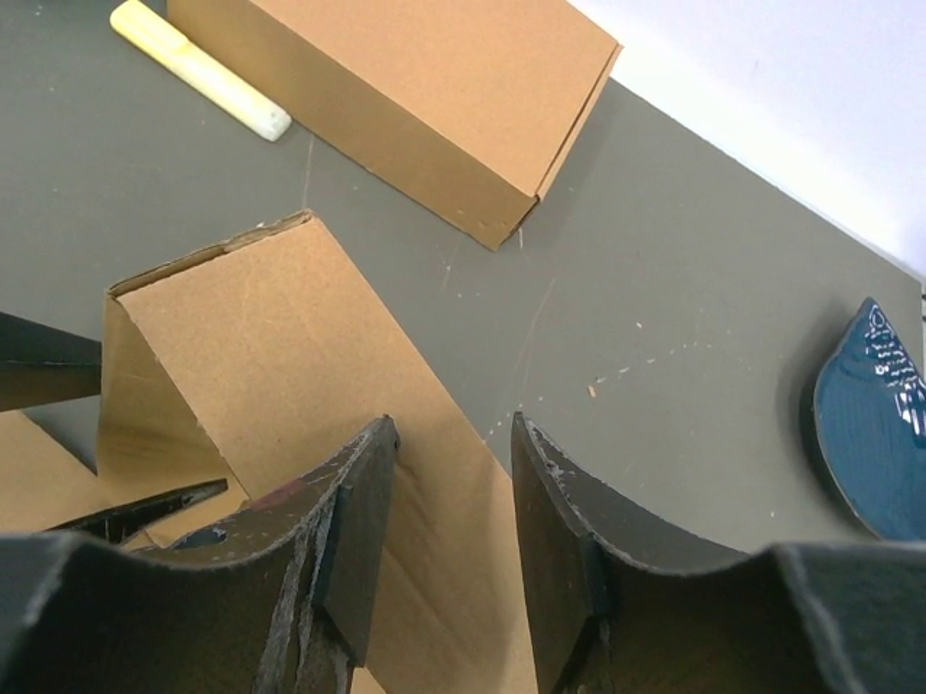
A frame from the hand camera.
### Suppose two grippers wait at opposite side edges of the image. Which one, left or right, has the longer reach to the paper box at column 252, row 350?
right

### Suppose you trimmed away the right half of the picture. Would most of the paper box at column 252, row 350 remain?
yes

